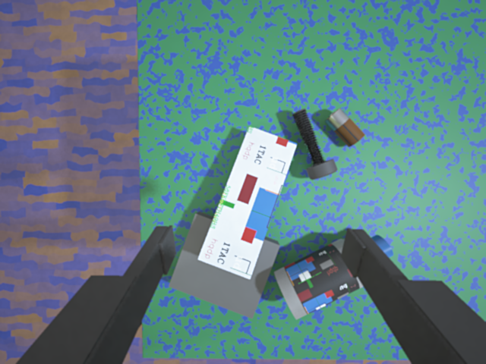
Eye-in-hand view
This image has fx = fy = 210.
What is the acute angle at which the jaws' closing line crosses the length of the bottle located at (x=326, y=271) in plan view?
28°
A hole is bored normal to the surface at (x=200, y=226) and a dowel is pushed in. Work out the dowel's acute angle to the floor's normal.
0°
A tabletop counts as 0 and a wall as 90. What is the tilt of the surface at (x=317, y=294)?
2°
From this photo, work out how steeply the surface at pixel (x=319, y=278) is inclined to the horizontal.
27°
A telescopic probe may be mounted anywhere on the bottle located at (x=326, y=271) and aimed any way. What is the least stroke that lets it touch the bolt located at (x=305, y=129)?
87 mm
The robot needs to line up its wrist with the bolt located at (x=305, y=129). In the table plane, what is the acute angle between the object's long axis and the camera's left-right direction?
69°
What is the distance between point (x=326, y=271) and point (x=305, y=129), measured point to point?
181 mm
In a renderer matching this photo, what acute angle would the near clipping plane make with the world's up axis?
88°
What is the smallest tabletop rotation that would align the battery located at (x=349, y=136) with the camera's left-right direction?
47°
